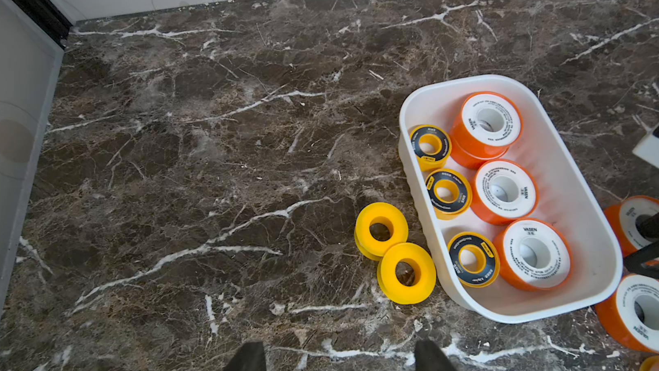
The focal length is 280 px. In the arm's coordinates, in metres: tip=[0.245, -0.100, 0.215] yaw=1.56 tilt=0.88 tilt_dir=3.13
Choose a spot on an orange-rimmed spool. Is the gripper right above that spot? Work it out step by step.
Orange-rimmed spool: pixel (627, 212)
Going straight down, the gripper lands at: (338, 334)
Error right in the picture ≈ 0.328 m
Error up in the picture ≈ 0.116 m
Picture right, in the arm's axes = (cos(yaw), sin(yaw)) = (cos(1.56), sin(1.56)) = (0.011, 1.000)
Picture up, in the arm's axes = (-sin(yaw), cos(yaw)) = (-1.000, 0.011)
Move = error right * picture right + error up * picture up = 0.328 * (0.011, 1.000) + 0.116 * (-1.000, 0.011) = (-0.112, 0.329) m
Goal = tip + move = (0.245, -0.100) + (-0.112, 0.329) = (0.133, 0.229) m
Distance to move = sqrt((-0.112)^2 + 0.329^2) = 0.348 m
Lined up (within 0.02 m)? 0.348 >= 0.02, so no
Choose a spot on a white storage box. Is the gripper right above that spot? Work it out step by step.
White storage box: pixel (564, 153)
Going straight down, the gripper lands at: (338, 334)
Error right in the picture ≈ 0.238 m
Error up in the picture ≈ 0.162 m
Picture right, in the arm's axes = (cos(yaw), sin(yaw)) = (cos(1.56), sin(1.56)) = (0.011, 1.000)
Picture up, in the arm's axes = (-sin(yaw), cos(yaw)) = (-1.000, 0.011)
Move = error right * picture right + error up * picture up = 0.238 * (0.011, 1.000) + 0.162 * (-1.000, 0.011) = (-0.159, 0.240) m
Goal = tip + move = (0.245, -0.100) + (-0.159, 0.240) = (0.086, 0.140) m
Distance to move = sqrt((-0.159)^2 + 0.240^2) = 0.288 m
Lined up (within 0.02 m)? 0.288 >= 0.02, so no
